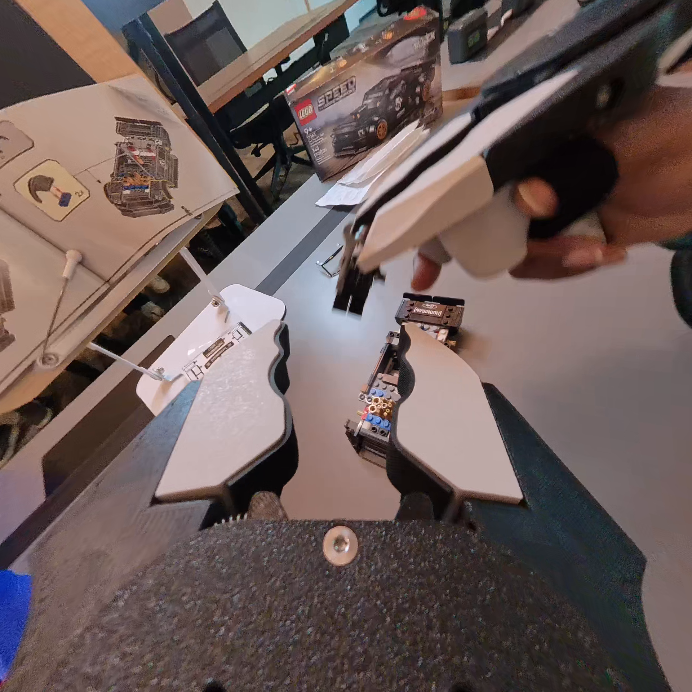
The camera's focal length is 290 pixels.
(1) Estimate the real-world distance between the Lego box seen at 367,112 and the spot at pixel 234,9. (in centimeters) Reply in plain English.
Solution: Going straight from the Lego box seen at 367,112 to the spot at pixel 234,9 covers 503.2 centimeters.
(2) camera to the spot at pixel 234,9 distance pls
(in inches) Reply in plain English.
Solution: Along the camera's viewing axis, the spot at pixel 234,9 is 141.1 inches out.
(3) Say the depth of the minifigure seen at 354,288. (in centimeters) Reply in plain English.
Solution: The estimated depth of the minifigure seen at 354,288 from the camera is 13.5 centimeters.
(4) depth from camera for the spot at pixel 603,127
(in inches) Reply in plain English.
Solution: The range from the camera to the spot at pixel 603,127 is 3.9 inches.
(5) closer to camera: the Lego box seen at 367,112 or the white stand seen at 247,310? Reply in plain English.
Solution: Comparing how far the Lego box seen at 367,112 and the white stand seen at 247,310 are from the camera, the nearer is the white stand.
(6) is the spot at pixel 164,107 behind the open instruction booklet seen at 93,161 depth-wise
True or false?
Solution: True.
